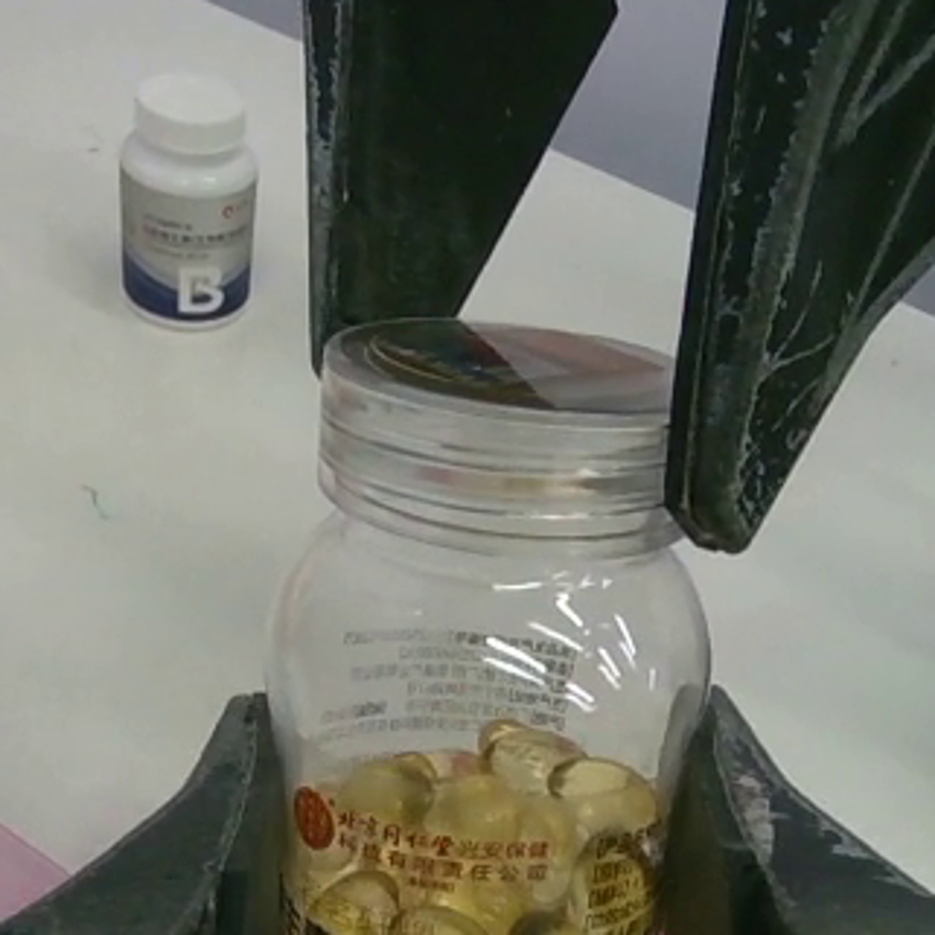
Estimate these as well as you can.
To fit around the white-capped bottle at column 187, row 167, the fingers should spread 47mm.
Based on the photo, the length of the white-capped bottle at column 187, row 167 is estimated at 93mm.
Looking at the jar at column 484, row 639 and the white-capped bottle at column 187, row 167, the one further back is the white-capped bottle.
